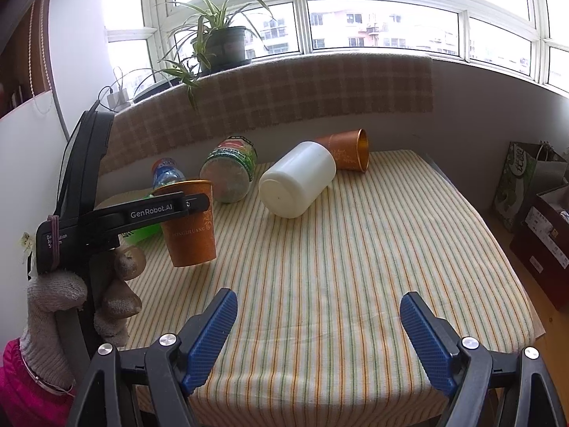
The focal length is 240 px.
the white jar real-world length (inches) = 4.6
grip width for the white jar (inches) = 2.7
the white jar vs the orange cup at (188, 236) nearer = orange cup
